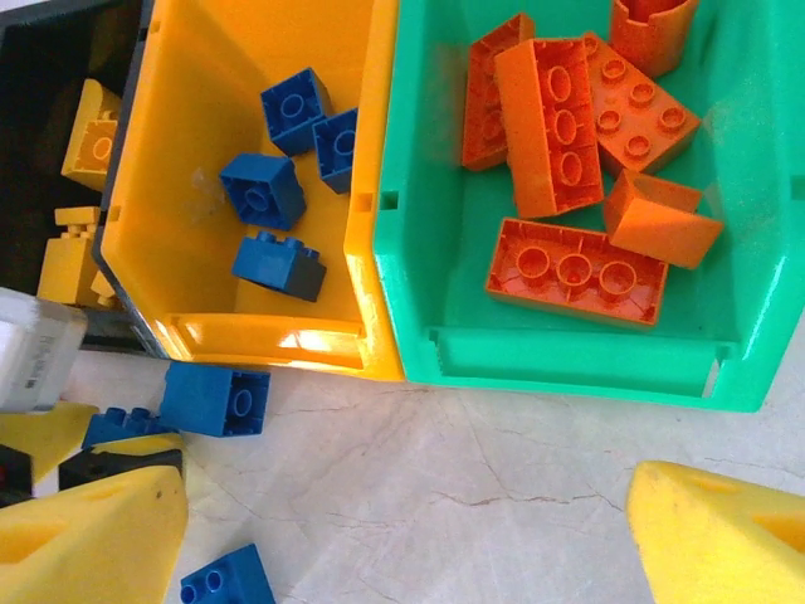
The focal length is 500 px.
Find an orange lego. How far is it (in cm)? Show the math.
Position in the image: (544, 81)
Opposite edges: (537, 40), (561, 212)
Size in pixels = √((561 − 537)² + (212 − 40)²) = 174 px
Actual size ≈ 6.7 cm
Depth = focal length × actual size / size in pixels = 500 × 6.7 / 174 = 19.3 cm
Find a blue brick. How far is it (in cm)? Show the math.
Position in the image: (286, 267)
Opposite edges: (240, 249), (323, 277)
Size in pixels = √((323 − 240)² + (277 − 249)²) = 88 px
Actual size ≈ 4.2 cm
Depth = focal length × actual size / size in pixels = 500 × 4.2 / 88 = 23.9 cm
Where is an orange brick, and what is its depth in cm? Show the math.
Position in the image: (652, 220)
Opposite edges: (605, 202), (717, 237)
Size in pixels = √((717 − 605)² + (237 − 202)²) = 117 px
Actual size ≈ 4.1 cm
Depth = focal length × actual size / size in pixels = 500 × 4.1 / 117 = 17.5 cm
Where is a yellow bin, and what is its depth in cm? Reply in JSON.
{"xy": [174, 232], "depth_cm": 22.6}
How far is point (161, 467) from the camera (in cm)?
8.7
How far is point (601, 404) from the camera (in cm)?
20.1
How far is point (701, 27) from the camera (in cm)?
19.7
